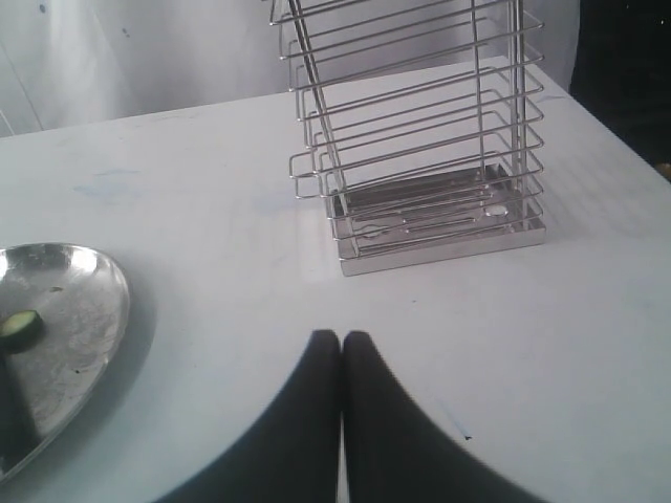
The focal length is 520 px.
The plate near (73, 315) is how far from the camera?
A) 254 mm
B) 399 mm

B

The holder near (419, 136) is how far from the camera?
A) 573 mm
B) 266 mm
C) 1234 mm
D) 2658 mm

A

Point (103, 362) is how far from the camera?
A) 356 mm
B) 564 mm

A

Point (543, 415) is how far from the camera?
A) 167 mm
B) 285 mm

B

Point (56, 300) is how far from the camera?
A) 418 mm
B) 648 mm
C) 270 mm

A

